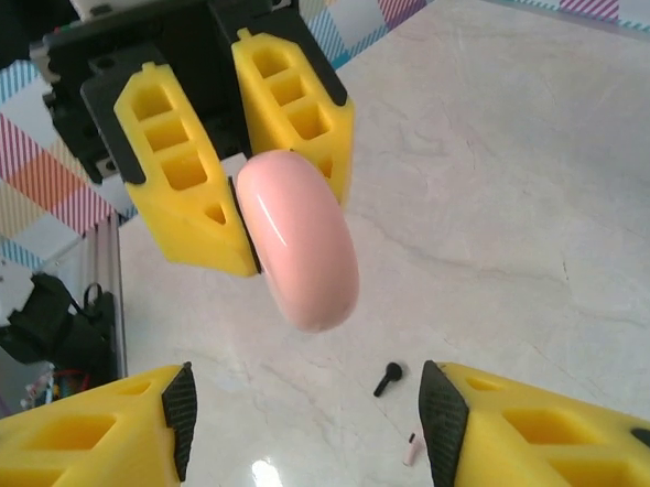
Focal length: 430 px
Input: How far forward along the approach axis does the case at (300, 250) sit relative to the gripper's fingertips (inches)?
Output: Around 0.5 inches.
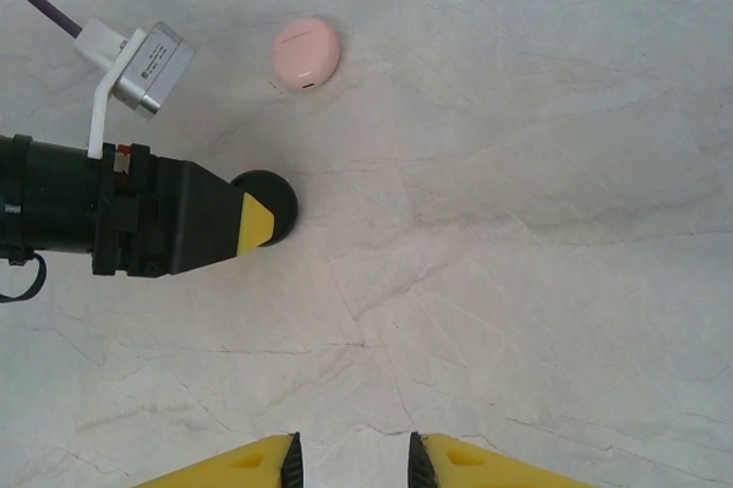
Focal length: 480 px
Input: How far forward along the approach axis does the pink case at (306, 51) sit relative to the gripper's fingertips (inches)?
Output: Around 11.3 inches.
